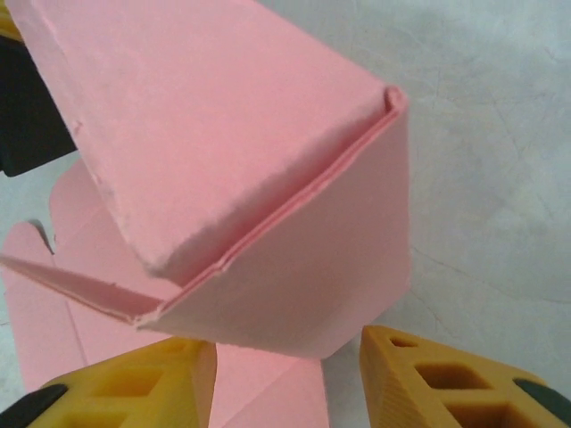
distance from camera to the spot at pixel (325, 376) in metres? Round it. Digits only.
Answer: 0.15
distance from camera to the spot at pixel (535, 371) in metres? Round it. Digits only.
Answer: 0.13
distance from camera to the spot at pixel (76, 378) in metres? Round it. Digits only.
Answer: 0.07
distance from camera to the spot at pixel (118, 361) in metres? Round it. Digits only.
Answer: 0.07
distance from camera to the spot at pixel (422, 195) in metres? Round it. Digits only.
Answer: 0.16
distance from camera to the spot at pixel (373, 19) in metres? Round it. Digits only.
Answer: 0.19
